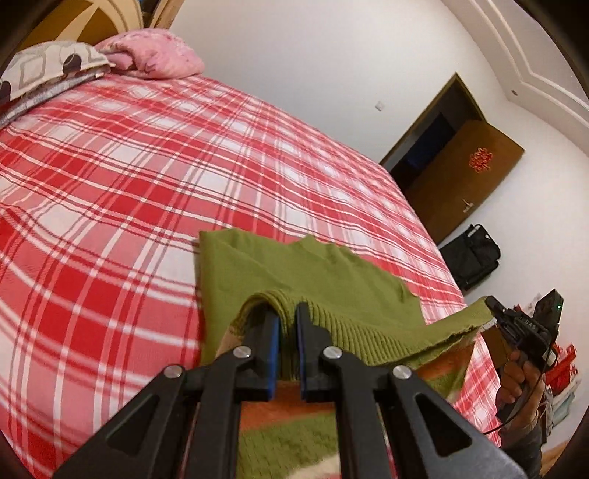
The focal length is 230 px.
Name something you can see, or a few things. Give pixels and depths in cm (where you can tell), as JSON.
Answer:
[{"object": "small green knit sweater", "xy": [313, 272], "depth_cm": 32.8}, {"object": "red plaid bed", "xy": [129, 184], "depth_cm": 24.4}, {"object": "brown door", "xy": [460, 177], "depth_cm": 199.9}, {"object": "pink pillow", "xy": [155, 55]}, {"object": "black bag", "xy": [471, 254], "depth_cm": 172.8}, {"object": "grey patterned pillow", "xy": [48, 66]}]

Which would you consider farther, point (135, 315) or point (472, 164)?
point (472, 164)

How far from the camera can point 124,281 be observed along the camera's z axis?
0.567 feet

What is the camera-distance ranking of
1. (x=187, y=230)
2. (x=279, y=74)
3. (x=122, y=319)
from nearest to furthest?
(x=122, y=319)
(x=187, y=230)
(x=279, y=74)

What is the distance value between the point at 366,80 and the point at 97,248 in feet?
7.520

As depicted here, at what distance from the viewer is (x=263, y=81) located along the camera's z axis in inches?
59.36

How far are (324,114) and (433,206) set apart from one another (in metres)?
1.709

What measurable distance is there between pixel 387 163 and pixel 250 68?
10.915ft

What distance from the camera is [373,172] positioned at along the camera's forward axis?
113.1 centimetres

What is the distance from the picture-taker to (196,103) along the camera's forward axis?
0.527 meters

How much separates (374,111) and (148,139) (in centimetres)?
220.2

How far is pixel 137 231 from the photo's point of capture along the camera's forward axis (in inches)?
8.40

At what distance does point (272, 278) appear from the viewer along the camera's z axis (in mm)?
272

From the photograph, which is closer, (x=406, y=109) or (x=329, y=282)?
(x=329, y=282)

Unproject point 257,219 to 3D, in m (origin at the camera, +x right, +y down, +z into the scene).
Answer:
(-0.047, -0.048, 0.341)

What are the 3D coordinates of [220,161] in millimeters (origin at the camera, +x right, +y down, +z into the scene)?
(-125, -165, 382)

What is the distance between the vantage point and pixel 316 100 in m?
1.699

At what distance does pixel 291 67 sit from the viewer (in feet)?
4.687
